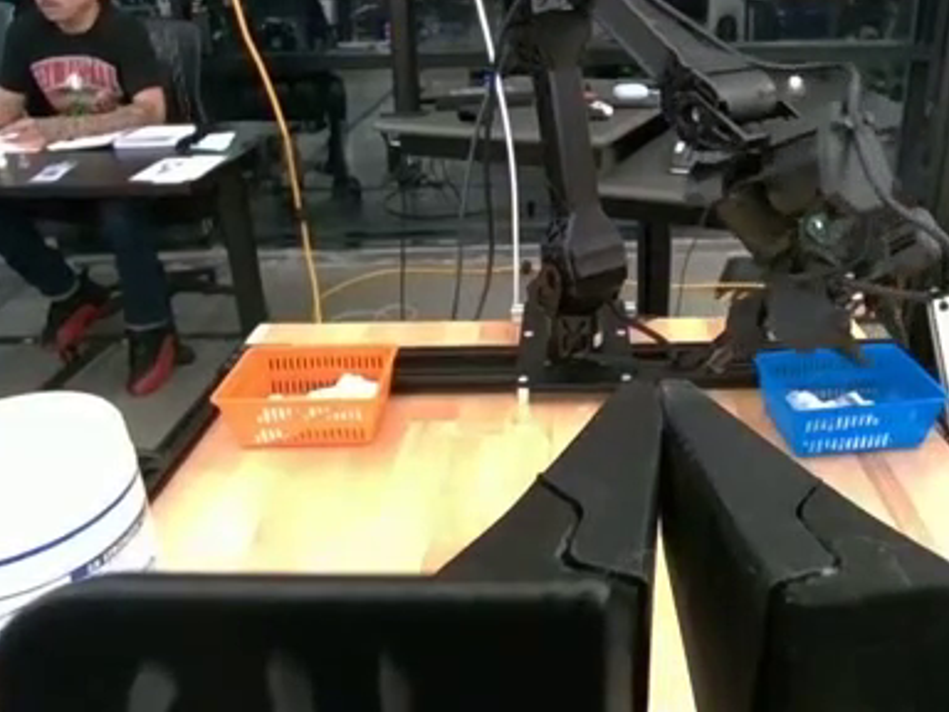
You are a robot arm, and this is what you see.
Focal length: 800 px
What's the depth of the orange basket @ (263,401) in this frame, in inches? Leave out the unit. 29.2
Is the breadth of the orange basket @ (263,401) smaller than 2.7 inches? nope
